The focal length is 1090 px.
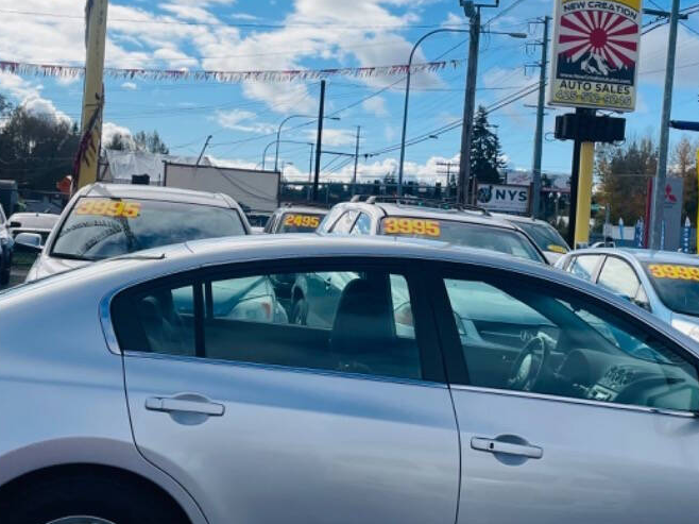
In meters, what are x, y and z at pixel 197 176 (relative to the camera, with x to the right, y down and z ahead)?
(-4.73, -2.65, 33.98)

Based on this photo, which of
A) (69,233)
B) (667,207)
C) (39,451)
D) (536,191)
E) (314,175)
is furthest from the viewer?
(314,175)

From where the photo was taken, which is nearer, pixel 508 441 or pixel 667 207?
pixel 508 441

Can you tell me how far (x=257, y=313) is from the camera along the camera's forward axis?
12.5 ft

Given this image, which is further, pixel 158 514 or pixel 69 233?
pixel 69 233

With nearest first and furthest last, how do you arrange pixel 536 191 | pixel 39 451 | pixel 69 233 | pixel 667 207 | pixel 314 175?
1. pixel 39 451
2. pixel 69 233
3. pixel 667 207
4. pixel 536 191
5. pixel 314 175

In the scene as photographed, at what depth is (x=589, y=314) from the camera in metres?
3.91

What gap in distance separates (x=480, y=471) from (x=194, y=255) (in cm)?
123

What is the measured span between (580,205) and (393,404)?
2265cm

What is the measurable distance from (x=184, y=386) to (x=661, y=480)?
63.7 inches

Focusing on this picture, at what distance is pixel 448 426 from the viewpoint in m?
3.57

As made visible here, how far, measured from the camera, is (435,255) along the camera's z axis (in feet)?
12.8

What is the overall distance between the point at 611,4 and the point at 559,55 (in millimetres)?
1911

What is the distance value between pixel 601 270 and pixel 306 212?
583 centimetres

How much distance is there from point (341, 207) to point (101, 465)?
8959 millimetres

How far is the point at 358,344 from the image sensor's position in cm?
376

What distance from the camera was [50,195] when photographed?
261 feet

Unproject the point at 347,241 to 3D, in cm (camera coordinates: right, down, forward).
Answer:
(0, -7, 397)

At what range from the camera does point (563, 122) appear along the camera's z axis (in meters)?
26.2

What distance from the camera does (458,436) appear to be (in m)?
3.56

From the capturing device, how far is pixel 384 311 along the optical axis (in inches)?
149

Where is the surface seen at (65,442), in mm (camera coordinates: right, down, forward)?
(-872, 554, 3404)

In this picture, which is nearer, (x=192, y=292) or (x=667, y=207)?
(x=192, y=292)
